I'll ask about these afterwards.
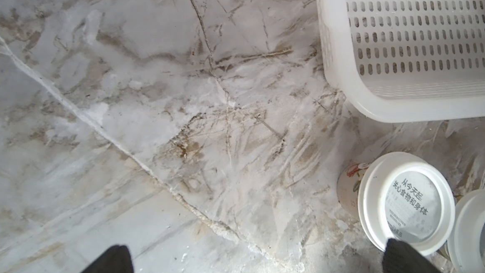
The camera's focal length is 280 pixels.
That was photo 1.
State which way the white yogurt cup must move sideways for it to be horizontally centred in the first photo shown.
Left
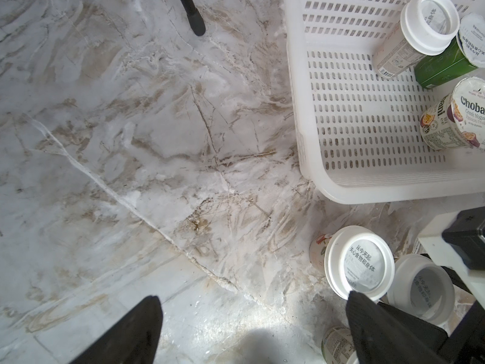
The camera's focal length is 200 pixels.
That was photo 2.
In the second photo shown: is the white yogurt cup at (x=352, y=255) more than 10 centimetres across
No
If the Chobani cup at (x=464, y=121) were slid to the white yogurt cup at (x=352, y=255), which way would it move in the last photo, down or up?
Down
